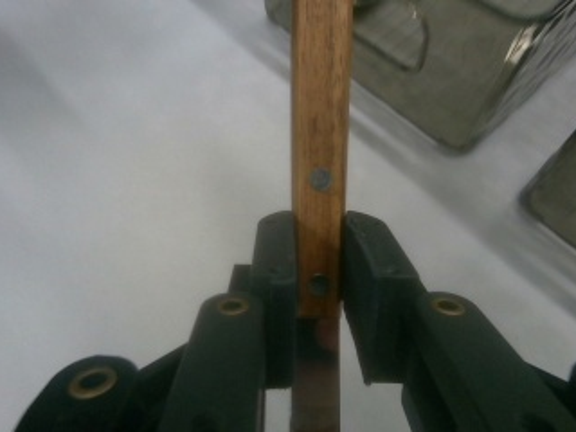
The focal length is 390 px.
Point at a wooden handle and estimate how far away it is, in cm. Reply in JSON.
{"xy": [319, 245], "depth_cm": 8.7}
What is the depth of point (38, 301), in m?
0.181
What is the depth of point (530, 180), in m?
0.180
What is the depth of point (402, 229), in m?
0.178
